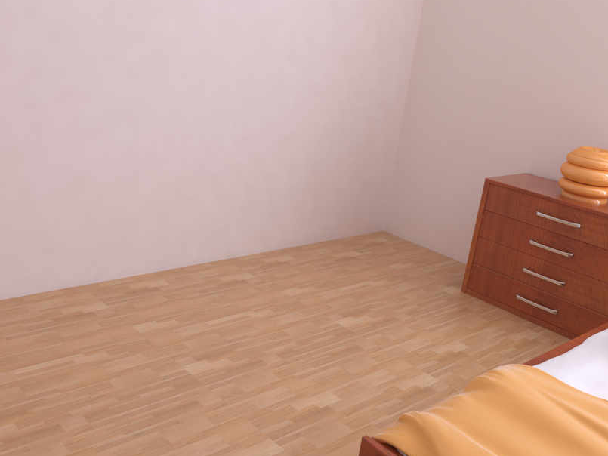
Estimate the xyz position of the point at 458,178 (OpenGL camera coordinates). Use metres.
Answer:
(0.91, 0.29, -3.99)

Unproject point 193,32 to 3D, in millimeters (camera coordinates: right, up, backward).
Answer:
(-499, 884, -3003)

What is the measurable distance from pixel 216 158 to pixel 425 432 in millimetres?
1974

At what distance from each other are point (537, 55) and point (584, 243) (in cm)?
109

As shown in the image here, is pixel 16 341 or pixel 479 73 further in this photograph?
pixel 479 73

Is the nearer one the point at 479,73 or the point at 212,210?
the point at 212,210

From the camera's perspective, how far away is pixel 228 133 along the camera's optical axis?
3316 mm

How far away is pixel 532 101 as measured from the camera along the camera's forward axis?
3.61m

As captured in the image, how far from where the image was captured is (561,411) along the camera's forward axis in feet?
6.14

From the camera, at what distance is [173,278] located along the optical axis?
10.6ft

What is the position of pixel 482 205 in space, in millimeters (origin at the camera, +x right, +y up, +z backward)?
(902, 113, -3431)

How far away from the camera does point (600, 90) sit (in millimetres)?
3348

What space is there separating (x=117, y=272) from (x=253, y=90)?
112 centimetres

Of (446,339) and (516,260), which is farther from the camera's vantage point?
(516,260)

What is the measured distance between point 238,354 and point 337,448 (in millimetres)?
633

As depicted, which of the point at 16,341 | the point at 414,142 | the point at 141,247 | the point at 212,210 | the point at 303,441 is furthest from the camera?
the point at 414,142

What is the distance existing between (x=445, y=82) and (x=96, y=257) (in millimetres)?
2255

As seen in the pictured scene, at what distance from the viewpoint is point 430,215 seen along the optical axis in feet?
13.7

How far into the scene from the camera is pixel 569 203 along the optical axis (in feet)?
10.2

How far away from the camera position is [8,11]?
243cm

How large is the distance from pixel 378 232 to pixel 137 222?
1.82 metres

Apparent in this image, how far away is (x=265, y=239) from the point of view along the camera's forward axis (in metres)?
3.73

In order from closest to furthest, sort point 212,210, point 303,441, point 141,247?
point 303,441
point 141,247
point 212,210
